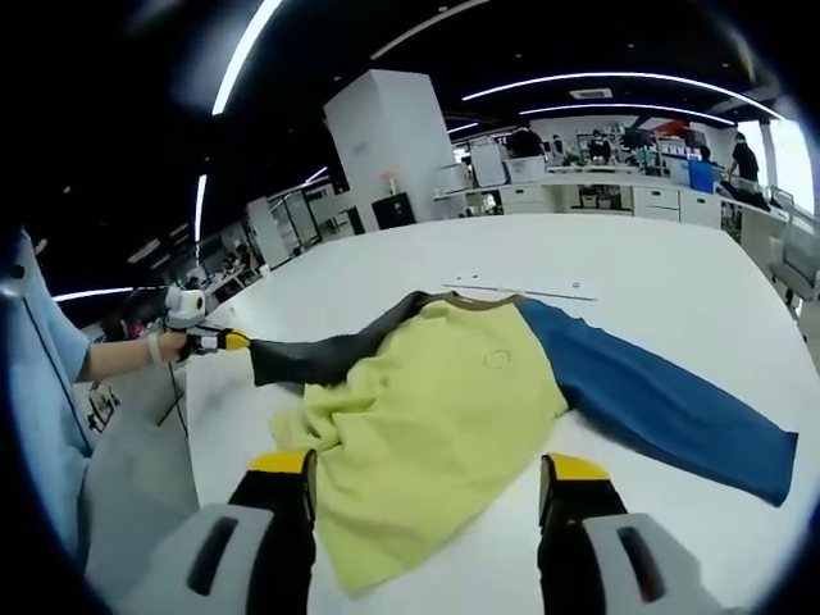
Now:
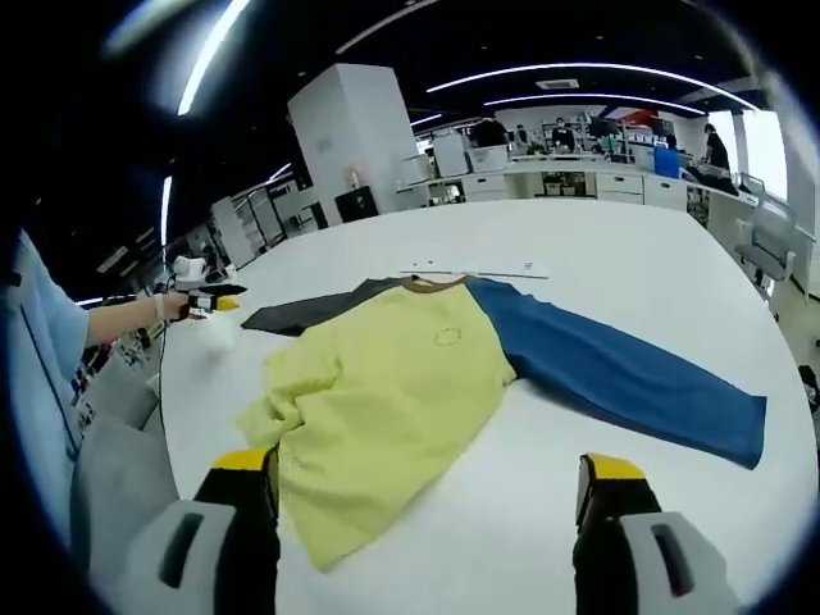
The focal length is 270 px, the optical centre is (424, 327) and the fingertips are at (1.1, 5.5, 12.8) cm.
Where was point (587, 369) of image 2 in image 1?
[638, 403]
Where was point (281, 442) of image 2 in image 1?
[317, 457]
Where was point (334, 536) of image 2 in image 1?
[367, 563]
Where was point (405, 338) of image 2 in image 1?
[453, 359]
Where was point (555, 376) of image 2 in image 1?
[609, 409]
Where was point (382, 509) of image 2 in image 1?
[420, 539]
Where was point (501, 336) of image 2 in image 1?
[553, 363]
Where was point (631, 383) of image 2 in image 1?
[677, 418]
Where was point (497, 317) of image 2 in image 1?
[549, 341]
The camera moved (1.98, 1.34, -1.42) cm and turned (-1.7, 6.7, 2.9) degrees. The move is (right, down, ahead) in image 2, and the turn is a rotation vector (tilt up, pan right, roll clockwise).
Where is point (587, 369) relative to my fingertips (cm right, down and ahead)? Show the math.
Same point in image 1: (638, 403)
Lens distortion: too large to triangulate
Depth by eye ≈ 22.8 cm
Right of the camera ≈ 15.9 cm
Down from the camera ≈ 4.1 cm
From the fingertips = (right, down, depth) − fingertips = (15.9, 4.1, 22.8) − (1.1, 5.5, 12.8) = (14.8, -1.4, 10.0) cm
Is that point where the fingertips would close? no
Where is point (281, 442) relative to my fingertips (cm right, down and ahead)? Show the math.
Same point in image 1: (317, 457)
Lens distortion: too large to triangulate
Depth by eye ≈ 22.0 cm
Right of the camera ≈ -14.0 cm
Down from the camera ≈ 11.3 cm
From the fingertips = (right, down, depth) − fingertips = (-14.0, 11.3, 22.0) − (1.1, 5.5, 12.8) = (-15.1, 5.8, 9.2) cm
Is that point where the fingertips would close? no
